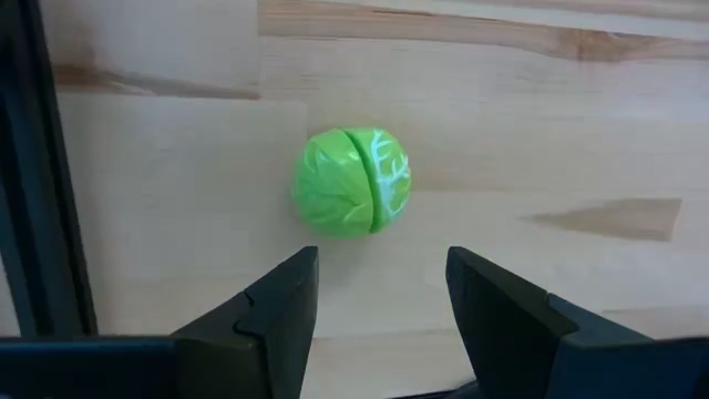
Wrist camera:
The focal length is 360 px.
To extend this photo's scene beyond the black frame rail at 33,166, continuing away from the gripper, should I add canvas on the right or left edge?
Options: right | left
left
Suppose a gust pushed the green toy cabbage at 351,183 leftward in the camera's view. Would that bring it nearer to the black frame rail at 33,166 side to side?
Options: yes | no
yes
